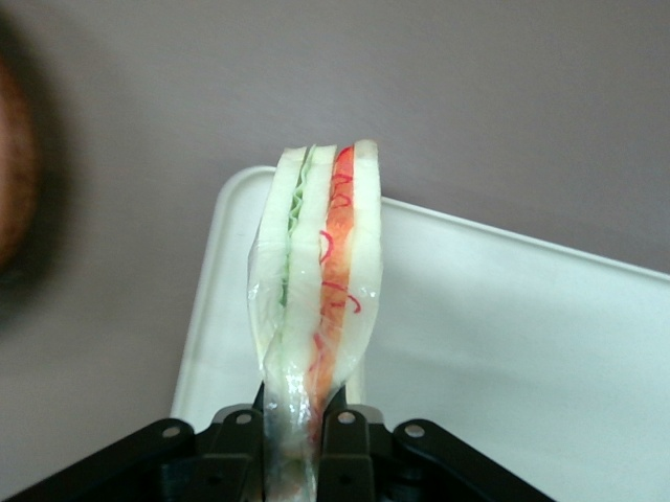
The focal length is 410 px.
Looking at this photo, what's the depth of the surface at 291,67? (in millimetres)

273 millimetres from the camera.

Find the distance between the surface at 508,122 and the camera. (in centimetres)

Close to 26.3 centimetres.

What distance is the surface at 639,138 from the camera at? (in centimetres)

It's roughly 25.6 centimetres from the lens.

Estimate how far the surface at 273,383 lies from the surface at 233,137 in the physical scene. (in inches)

About 7.9 inches apart.

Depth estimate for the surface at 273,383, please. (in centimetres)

It's about 13.5 centimetres away.

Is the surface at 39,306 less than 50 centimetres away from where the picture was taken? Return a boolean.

True

